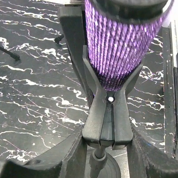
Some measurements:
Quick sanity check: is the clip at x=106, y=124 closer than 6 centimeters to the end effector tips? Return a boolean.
true
